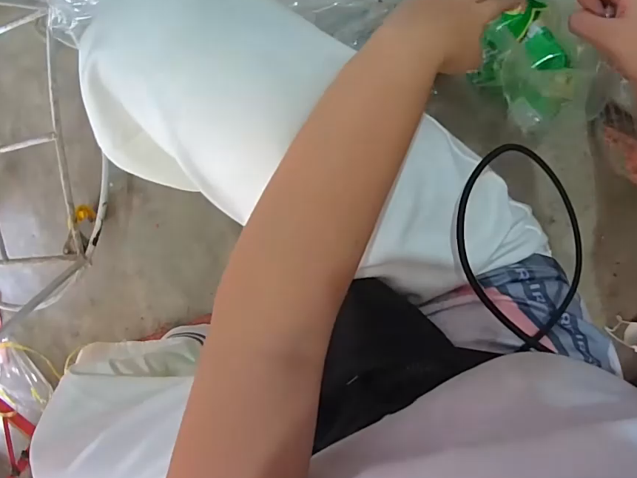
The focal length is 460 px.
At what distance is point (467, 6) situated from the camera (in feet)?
1.053

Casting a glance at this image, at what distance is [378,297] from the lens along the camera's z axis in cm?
35.2

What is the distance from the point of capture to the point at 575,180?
0.698 m

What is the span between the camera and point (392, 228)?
1.059ft

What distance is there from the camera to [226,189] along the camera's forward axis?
335 mm

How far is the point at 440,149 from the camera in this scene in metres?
0.339

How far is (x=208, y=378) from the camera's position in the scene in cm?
20.5

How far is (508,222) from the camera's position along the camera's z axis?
34.3cm

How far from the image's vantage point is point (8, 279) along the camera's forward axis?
91.1 cm
